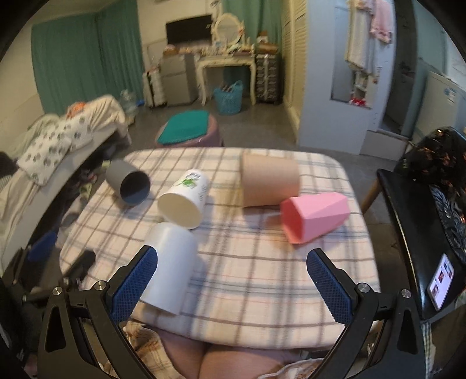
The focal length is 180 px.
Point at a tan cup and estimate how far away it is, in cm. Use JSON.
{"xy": [269, 184], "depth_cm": 24.7}
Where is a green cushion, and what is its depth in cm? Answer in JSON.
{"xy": [186, 128], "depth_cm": 64.6}
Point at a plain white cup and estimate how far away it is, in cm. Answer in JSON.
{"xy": [170, 262], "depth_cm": 17.5}
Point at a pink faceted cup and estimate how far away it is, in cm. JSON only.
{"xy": [316, 216], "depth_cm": 20.7}
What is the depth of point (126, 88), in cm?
255.1
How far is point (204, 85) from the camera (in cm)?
214.5
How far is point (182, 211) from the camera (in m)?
0.252
